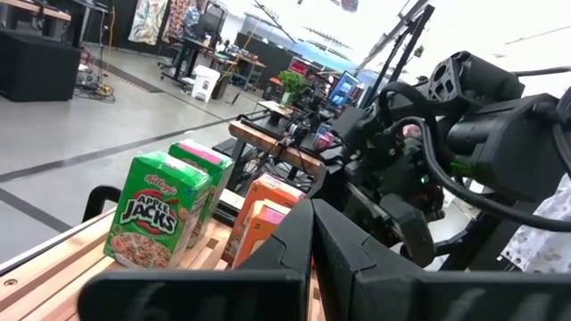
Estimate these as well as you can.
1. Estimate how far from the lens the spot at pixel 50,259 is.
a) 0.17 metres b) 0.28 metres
b
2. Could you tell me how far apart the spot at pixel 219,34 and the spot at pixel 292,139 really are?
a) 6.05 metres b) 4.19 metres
b
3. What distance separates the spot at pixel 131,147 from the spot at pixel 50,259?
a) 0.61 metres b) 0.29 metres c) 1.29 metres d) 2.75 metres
d
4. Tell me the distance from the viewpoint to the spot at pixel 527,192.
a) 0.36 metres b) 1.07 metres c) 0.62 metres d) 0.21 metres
d
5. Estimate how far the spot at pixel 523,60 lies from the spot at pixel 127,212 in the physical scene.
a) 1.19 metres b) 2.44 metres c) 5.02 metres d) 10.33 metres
c
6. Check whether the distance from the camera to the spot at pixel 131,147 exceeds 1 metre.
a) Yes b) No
a
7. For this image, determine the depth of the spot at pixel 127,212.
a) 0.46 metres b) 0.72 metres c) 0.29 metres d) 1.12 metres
c
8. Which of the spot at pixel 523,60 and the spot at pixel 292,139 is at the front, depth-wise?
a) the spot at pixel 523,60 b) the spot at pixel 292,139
b
